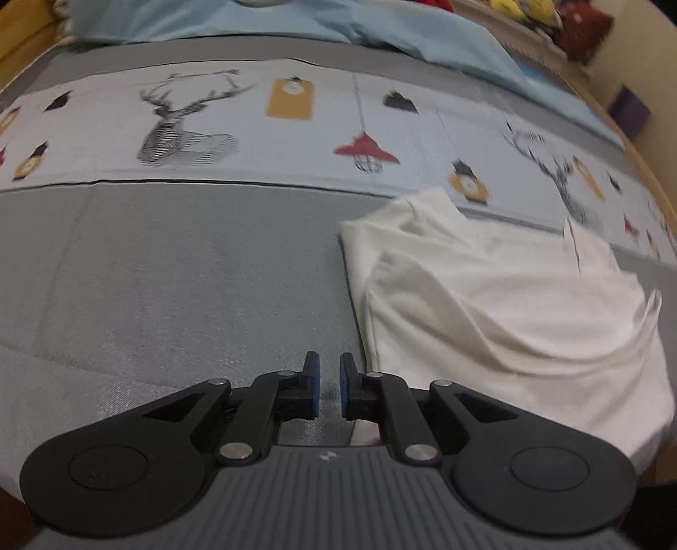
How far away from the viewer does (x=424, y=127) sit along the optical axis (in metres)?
0.40

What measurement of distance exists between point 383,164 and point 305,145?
92 mm

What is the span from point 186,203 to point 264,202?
0.250 feet

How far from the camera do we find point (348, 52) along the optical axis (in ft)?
1.65

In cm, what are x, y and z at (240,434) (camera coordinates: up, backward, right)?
(-3.5, -6.5, -2.1)

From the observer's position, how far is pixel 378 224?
0.26 m

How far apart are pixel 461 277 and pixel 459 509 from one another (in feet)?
0.72

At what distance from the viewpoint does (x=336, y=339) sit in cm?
23.3

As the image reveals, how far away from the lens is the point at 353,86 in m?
0.42

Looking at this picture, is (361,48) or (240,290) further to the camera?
(361,48)

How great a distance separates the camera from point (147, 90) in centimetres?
35.6

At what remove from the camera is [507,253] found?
0.30 m

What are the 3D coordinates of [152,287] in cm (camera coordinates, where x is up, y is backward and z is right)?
(-0.4, -22.6, -14.5)

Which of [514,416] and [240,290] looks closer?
[514,416]

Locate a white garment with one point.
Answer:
(499, 305)

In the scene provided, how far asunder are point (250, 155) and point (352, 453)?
31.8cm

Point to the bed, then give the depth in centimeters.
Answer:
(177, 288), 23.0 centimeters

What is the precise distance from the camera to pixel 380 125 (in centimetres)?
37.9

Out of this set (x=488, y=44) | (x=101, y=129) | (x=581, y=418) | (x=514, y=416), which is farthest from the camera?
(x=488, y=44)
